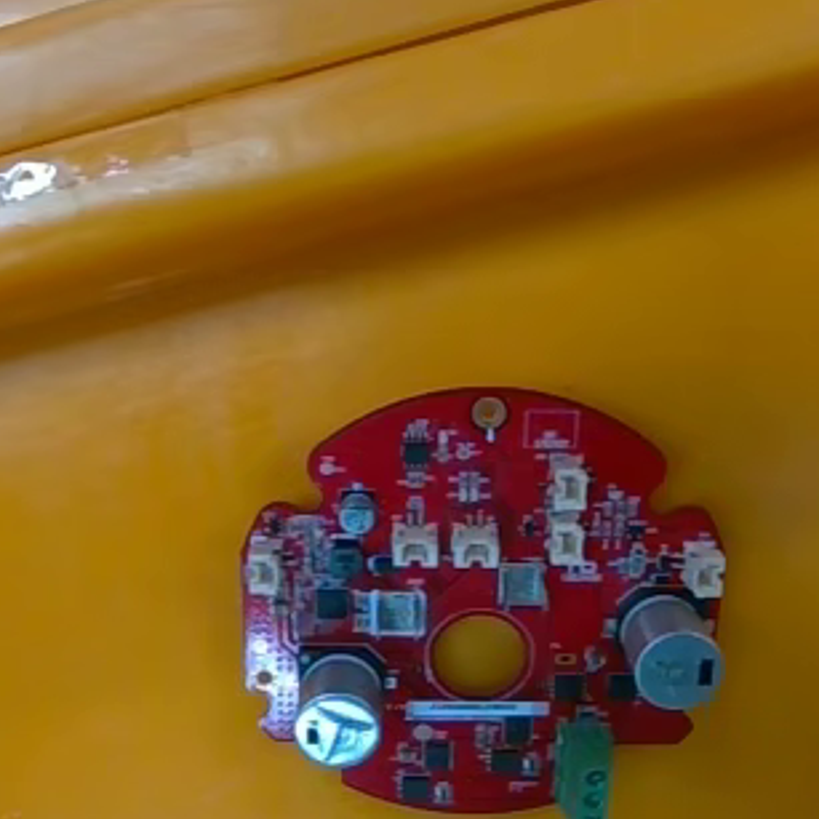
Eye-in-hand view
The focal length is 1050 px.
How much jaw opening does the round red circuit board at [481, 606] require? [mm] Roughly 86 mm
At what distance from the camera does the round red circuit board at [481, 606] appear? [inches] Roughly 8 in
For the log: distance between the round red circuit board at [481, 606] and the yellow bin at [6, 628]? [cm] Roughly 9 cm
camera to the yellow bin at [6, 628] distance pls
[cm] Roughly 21 cm
